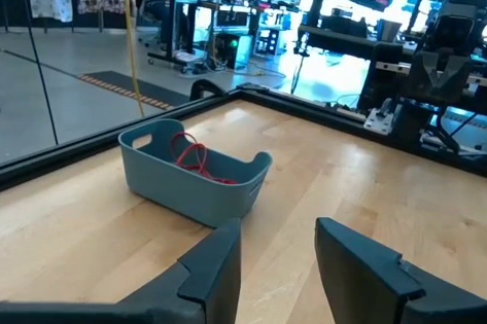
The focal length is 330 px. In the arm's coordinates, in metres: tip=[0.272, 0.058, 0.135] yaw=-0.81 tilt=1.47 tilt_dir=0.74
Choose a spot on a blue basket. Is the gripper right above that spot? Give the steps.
Blue basket: at (213, 202)
Where the gripper would land: below the picture
Offset right in the picture ≈ -0.023 m
Offset up in the picture ≈ 0.185 m
Picture right, in the arm's axes = (cos(yaw), sin(yaw)) = (cos(-0.81), sin(-0.81)) = (0.689, -0.724)
Picture up, in the arm's axes = (-sin(yaw), cos(yaw)) = (0.724, 0.689)
Move = offset right × picture right + offset up × picture up = -0.023 × (0.689, -0.724) + 0.185 × (0.724, 0.689) = (0.118, 0.144) m
Target = tip + move = (0.272, 0.058) + (0.118, 0.144) = (0.390, 0.202) m
Length of the move = √(0.118² + 0.144²) = 0.186 m
Lined up (within 0.02 m)? 0.186 ≥ 0.02, so no
